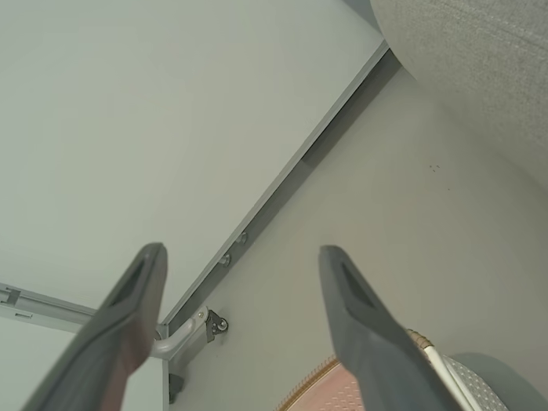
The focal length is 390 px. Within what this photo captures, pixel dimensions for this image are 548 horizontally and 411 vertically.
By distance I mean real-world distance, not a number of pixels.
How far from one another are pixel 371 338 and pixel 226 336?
0.942 metres

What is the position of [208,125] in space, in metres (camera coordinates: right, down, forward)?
(-0.136, -0.165, 0.791)

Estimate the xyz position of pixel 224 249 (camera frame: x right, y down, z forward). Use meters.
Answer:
(-0.131, 0.115, 0.993)

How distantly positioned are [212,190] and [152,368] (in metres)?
0.490

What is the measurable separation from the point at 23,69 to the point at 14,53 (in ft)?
0.092

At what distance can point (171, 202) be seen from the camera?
2.864ft

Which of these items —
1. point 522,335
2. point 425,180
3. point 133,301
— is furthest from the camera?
point 425,180

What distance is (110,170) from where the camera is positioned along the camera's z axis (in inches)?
31.12

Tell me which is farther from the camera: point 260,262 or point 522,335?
point 260,262

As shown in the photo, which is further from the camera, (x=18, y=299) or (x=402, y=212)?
(x=18, y=299)

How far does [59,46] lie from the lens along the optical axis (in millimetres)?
638

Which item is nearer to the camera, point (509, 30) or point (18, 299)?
point (509, 30)

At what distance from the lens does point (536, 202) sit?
20.40 inches

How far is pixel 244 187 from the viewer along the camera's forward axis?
0.897 m

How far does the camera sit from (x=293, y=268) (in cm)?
84.6

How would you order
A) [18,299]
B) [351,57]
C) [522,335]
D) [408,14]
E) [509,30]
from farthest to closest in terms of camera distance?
[18,299] > [351,57] > [522,335] > [408,14] > [509,30]

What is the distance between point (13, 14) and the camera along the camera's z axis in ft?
1.944

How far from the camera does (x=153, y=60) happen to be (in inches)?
27.32

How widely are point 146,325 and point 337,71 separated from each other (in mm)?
778

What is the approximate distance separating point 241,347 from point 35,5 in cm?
79.0

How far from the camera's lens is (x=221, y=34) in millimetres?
699

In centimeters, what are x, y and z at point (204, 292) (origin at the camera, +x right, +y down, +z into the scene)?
(-21.0, 26.3, 112.2)

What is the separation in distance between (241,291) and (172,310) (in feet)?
0.826
